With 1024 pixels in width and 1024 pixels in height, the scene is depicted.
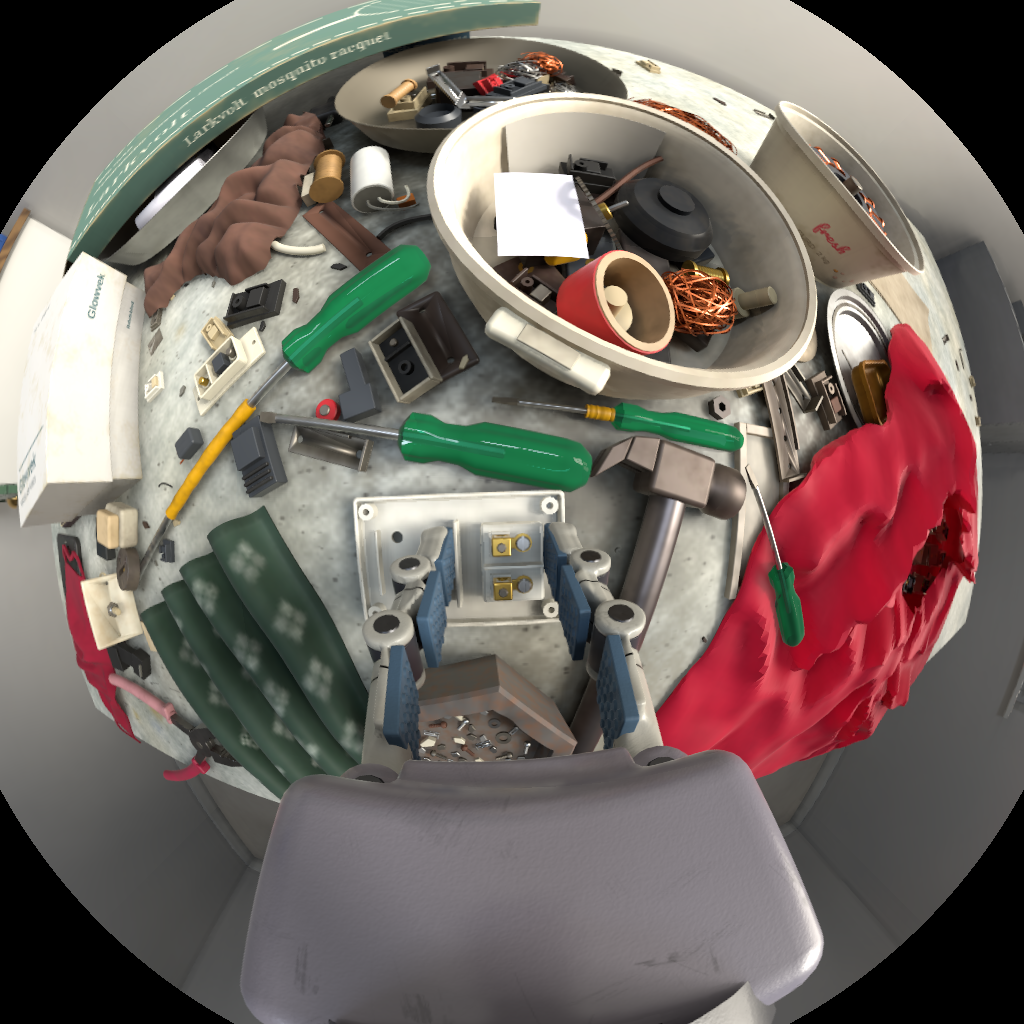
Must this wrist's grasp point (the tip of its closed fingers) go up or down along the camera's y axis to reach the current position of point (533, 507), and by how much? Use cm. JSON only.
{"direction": "up", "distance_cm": 2.5}

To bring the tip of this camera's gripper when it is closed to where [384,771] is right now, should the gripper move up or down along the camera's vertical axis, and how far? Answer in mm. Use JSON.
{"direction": "down", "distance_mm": 26}

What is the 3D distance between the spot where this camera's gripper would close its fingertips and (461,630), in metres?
0.06

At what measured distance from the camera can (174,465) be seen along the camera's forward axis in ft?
0.52

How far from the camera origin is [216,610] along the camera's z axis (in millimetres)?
145

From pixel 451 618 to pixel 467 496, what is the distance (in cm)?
6.1

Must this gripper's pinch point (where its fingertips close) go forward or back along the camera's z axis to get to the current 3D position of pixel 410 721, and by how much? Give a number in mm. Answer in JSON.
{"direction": "back", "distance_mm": 65}

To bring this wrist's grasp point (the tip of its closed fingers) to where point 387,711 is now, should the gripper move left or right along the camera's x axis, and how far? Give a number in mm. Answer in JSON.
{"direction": "left", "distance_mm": 22}

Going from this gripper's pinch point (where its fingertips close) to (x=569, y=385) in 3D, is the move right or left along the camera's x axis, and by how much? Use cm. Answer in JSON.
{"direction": "right", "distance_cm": 3.4}

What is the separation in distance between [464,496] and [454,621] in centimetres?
6.1

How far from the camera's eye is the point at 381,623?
90 mm

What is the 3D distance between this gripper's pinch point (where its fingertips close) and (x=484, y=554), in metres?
0.02

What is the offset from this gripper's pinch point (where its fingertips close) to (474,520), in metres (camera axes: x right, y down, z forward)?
(-0.013, -0.019, 0.027)

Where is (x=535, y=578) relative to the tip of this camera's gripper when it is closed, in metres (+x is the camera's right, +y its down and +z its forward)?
(0.015, 0.007, 0.018)

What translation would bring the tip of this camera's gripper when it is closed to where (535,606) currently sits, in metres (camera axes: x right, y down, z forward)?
(0.016, 0.024, 0.031)

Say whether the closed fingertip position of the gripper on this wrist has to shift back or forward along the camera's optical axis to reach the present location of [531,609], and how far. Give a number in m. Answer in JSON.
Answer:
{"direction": "forward", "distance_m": 0.031}

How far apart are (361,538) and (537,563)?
8.5 cm

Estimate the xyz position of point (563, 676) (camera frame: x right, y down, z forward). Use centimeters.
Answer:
(2.9, 9.2, 18.0)

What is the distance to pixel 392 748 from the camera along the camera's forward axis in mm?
61

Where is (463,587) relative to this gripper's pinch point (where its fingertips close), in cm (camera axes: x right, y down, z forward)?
(-1.9, 1.4, 2.8)
